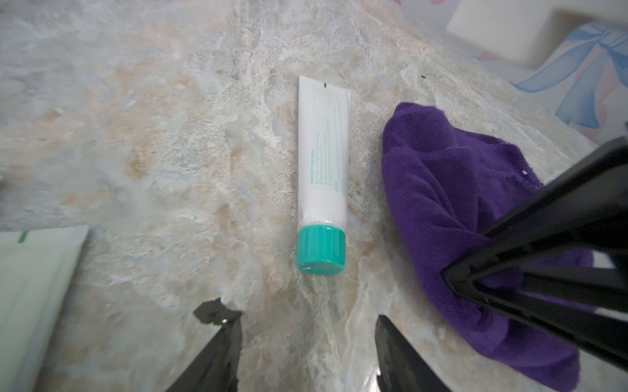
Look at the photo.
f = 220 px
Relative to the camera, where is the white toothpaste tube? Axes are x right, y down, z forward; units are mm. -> 10, -72, 176
